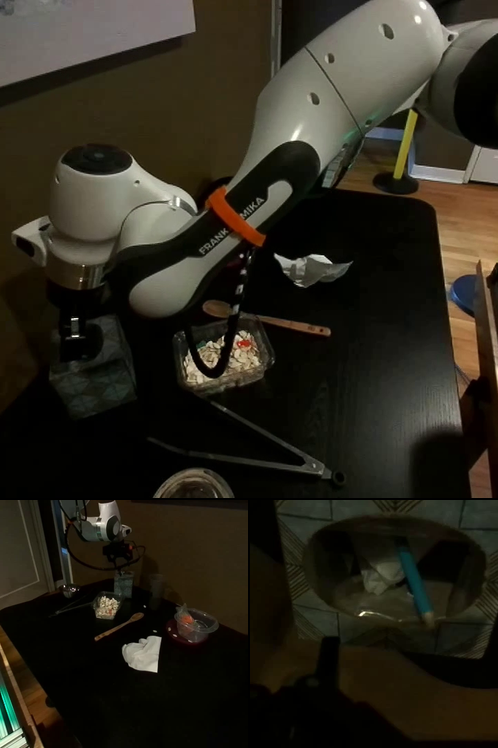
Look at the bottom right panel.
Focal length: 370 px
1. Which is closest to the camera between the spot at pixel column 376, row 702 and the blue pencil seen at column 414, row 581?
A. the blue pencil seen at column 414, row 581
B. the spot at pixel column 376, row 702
A.
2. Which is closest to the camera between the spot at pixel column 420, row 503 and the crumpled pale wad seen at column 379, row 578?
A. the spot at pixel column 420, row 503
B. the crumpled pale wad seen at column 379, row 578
A.
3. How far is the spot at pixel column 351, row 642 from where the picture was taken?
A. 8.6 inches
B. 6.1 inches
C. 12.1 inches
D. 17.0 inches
A.
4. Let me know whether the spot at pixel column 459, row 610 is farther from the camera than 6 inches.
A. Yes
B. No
A.
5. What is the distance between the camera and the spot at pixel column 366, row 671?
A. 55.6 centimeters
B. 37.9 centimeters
B.
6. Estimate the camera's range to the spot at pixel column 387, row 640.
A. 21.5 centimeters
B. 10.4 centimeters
A.
